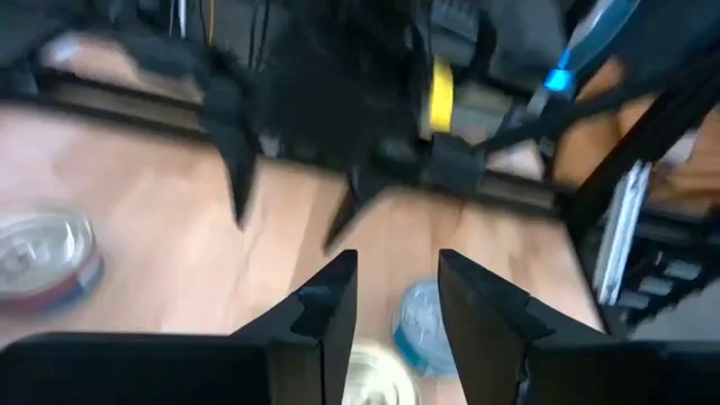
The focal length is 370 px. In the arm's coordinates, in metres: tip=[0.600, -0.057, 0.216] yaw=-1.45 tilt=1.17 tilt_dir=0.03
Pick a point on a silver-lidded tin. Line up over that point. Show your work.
Silver-lidded tin: pixel (378, 381)
Going straight down, the gripper lands: below the picture
Gap right in the picture ≈ 0.036 m
Gap up in the picture ≈ 0.036 m
Picture right, in the arm's axes = (cos(yaw), sin(yaw)) = (cos(-1.45), sin(-1.45)) = (0.121, -0.993)
Picture up, in the arm's axes = (-sin(yaw), cos(yaw)) = (0.993, 0.121)
Move = gap right · picture right + gap up · picture up = 0.036 · (0.121, -0.993) + 0.036 · (0.993, 0.121) = (0.040, -0.031) m
New position = tip + move = (0.600, -0.057) + (0.040, -0.031) = (0.640, -0.088) m
Distance to move = √(0.040² + (-0.031)²) = 0.051 m
Lined up before the move (within 0.02 m)? 0.051 ≥ 0.02, so no
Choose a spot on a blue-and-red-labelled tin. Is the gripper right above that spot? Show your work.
Blue-and-red-labelled tin: pixel (51, 259)
Going straight down, the gripper lands: below the picture
Gap right in the picture ≈ -0.217 m
Gap up in the picture ≈ 0.103 m
Picture right, in the arm's axes = (cos(yaw), sin(yaw)) = (cos(-1.45), sin(-1.45)) = (0.121, -0.993)
Picture up, in the arm's axes = (-sin(yaw), cos(yaw)) = (0.993, 0.121)
Move = gap right · picture right + gap up · picture up = -0.217 · (0.121, -0.993) + 0.103 · (0.993, 0.121) = (0.076, 0.228) m
New position = tip + move = (0.600, -0.057) + (0.076, 0.228) = (0.676, 0.171) m
Distance to move = √(0.076² + 0.228²) = 0.240 m
Lined up (within 0.02 m)? 0.240 ≥ 0.02, so no
